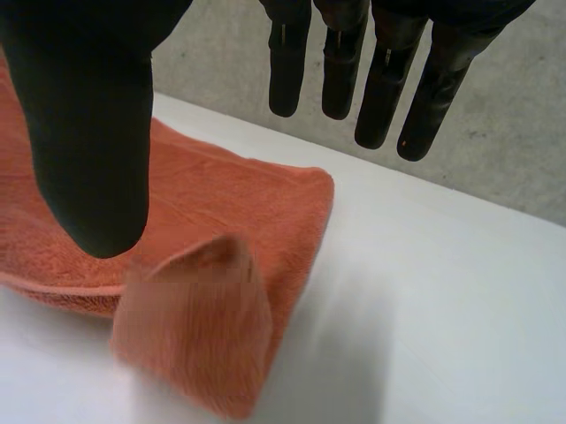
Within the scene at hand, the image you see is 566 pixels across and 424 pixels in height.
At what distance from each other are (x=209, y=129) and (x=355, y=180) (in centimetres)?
28.7

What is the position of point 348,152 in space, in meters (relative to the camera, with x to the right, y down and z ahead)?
(0.142, -0.117, 0.718)

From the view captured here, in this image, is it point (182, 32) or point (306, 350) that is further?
point (182, 32)

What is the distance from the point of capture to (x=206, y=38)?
0.747 m

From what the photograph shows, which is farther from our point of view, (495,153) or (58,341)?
(495,153)

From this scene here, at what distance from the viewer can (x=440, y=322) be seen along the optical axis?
32.4cm

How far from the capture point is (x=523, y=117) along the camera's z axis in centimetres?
59.1

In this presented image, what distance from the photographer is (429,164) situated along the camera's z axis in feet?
2.204

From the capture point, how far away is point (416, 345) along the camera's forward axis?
29.7 cm

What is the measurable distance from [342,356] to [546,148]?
0.563 meters

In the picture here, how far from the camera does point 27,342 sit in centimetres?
25.5

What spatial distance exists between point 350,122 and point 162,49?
1.517 feet

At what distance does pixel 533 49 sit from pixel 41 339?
2.450 feet

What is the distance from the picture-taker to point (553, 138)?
58.6cm

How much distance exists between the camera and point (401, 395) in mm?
256

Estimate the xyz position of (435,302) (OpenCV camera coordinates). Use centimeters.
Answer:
(15.5, 9.3, 34.6)

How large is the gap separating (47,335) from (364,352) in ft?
0.813

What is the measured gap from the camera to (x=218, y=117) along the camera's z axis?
0.758 m

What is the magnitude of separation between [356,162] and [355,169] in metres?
0.047

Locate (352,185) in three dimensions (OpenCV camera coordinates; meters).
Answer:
(0.118, -0.039, 0.568)
